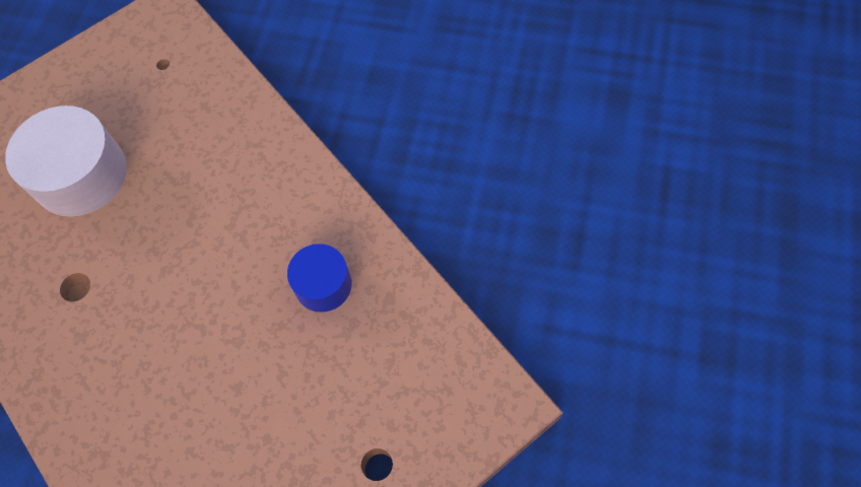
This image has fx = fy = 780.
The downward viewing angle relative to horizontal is 65°.
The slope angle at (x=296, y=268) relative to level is 0°.
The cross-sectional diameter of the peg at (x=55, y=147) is 0.03 m.
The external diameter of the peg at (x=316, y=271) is 0.02 m.
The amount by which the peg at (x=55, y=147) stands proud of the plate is 0.02 m.
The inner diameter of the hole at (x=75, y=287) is 0.01 m.
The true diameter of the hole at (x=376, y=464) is 0.01 m.
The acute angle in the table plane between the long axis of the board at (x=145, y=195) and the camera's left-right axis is 51°.
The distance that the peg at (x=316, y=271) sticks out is 0.01 m.
